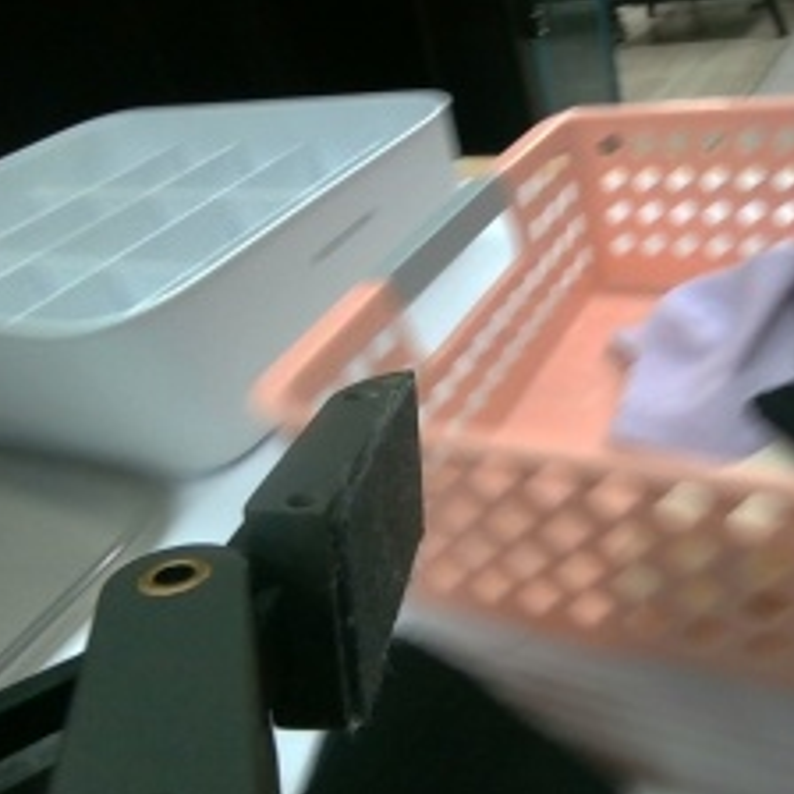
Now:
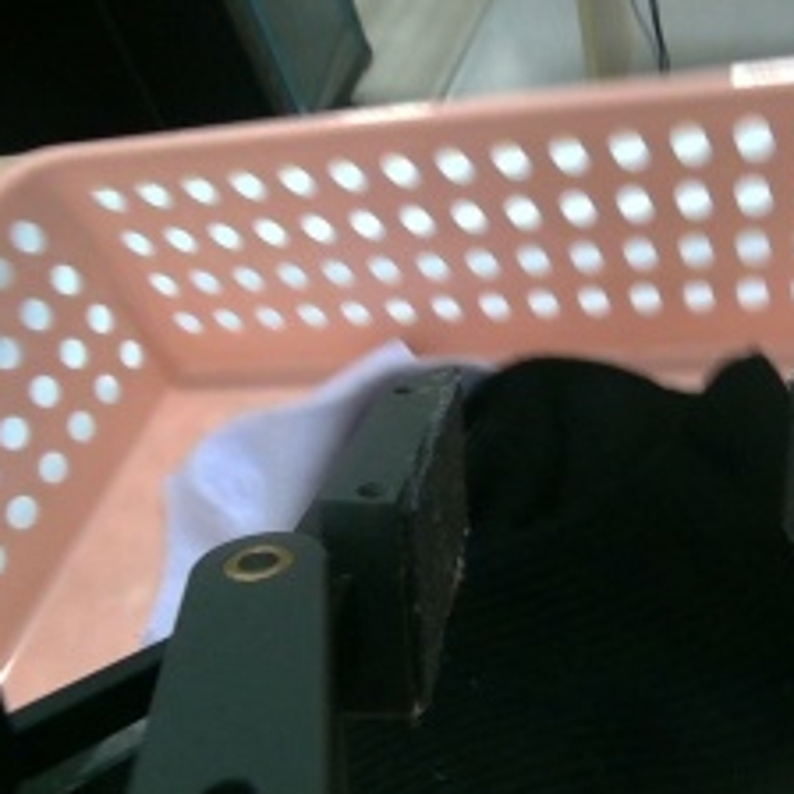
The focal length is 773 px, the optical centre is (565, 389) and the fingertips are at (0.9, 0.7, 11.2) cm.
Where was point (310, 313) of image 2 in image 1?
[717, 244]
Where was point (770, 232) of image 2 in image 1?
out of view
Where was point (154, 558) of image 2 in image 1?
[600, 380]
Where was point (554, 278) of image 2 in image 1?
out of view
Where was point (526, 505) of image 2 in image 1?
out of view
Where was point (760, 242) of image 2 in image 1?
out of view
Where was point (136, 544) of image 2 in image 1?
[584, 373]
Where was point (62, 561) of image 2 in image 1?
[526, 387]
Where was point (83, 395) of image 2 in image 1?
[555, 281]
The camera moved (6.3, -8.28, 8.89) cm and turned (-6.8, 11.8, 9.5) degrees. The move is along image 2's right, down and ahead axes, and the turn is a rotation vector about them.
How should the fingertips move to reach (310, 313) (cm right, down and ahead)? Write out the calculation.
In image 1: (717, 244)
Lens distortion: small
Corrected for the turn = (717, 244) rotated by (6.8, -11.8, -9.5) degrees = (525, 139)
Shift in x = 525 - 310 = 215 px
Pixels from centre = 525 - 565 = -40 px
Depth = (focal length × move right - pixels from centre × move ahead) / shift = (773 × 6.3 - (-40) × 8.89) / 215 = (4869.9 - (-355.6)) / 215 = 5225.5 / 215 = 24.3 cm
Right of the camera = (x - centre x) × depth / focal length = (310 - 565) × 24.3 / 773 = -8.0 cm
Down from the camera = (y - centre y) × depth / focal length = (313 - 389) × 24.3 / 773 = -2.4 cm
Offset = (right, down, depth) - fingertips = (-8.0, -2.4, 24.3) - (0.9, 0.7, 11.2) = (-8.9, -3.1, 13.1) cm
Would the fingertips close on that exact spot? no
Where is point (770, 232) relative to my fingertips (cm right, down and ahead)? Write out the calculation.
In image 1: out of view, so can't triangulate
Estimated depth ≈ 20.0 cm
Right of the camera = (x - centre x) × depth / focal length = (770 - 565) × 20.0 / 773 = 5.3 cm
Down from the camera = (y - centre y) × depth / focal length = (232 - 389) × 20.0 / 773 = -4.1 cm
Offset = (right, down, depth) - fingertips = (5.3, -4.1, 20.0) - (0.9, 0.7, 11.2) = (4.4, -4.8, 8.8) cm
Would the fingertips close on that exact spot? no
